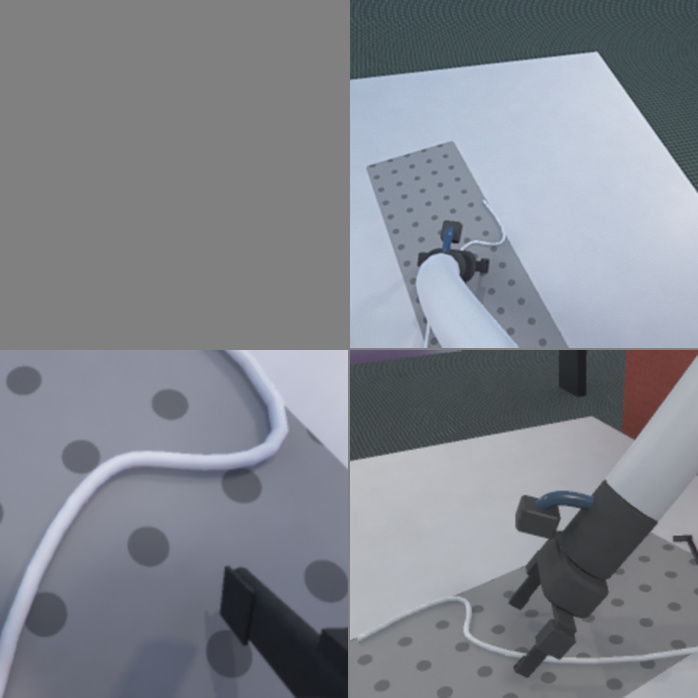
Operator: Checking: how far is the point at (91, 623) from my camera right now, in inches? Format: JSON
Robot: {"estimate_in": 5.2}
Operator: Report the point-to-point distance between the point at (168, 461) and the point at (154, 470). Measure in inches. Format: JSON
Robot: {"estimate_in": 0.3}
Operator: What distance separates the point at (154, 470) from the camera, in inches? Format: JSON
Robot: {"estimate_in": 6.2}
Operator: Calculate the distance from the point at (204, 587) to the point at (91, 623). Measure in inches. Format: JSON
Robot: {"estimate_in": 1.7}
Operator: How far does the camera sit from the point at (168, 461), in inches? Format: JSON
Robot: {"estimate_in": 6.0}
Operator: Looking at this photo, what's the depth of the point at (204, 587), in inches? Format: JSON
Robot: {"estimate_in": 5.7}
